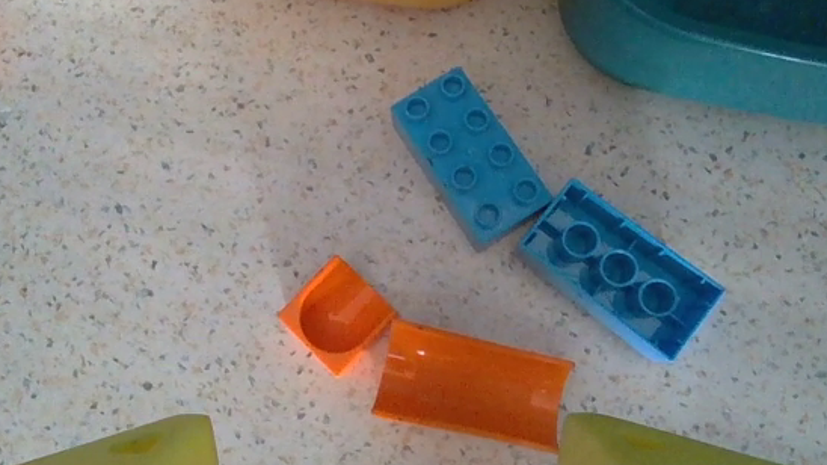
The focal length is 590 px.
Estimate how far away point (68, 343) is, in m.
0.238
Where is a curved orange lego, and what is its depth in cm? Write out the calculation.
Pixel: (447, 381)
Opposite edges: (464, 431), (484, 341)
Size in pixels = √((484 − 464)² + (431 − 341)²) = 92 px
Actual size ≈ 3.0 cm
Depth = focal length × actual size / size in pixels = 590 × 3.0 / 92 = 19.2 cm
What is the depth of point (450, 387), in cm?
19.8
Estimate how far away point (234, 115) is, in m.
0.252
